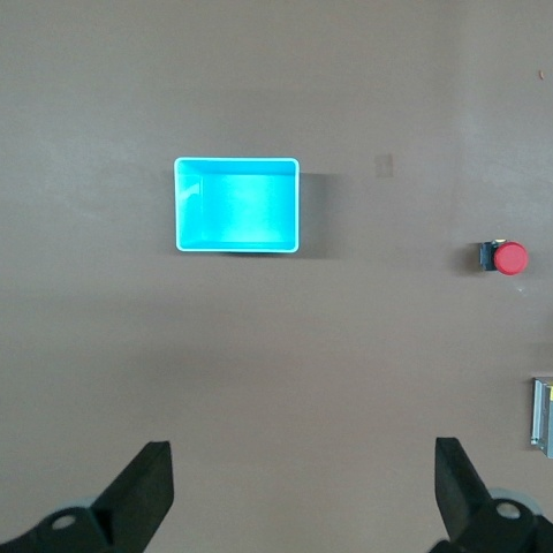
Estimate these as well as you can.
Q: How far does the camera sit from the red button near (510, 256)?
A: The estimated depth of the red button near (510, 256) from the camera is 51.3 centimeters.
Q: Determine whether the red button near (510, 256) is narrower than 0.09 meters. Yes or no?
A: Yes
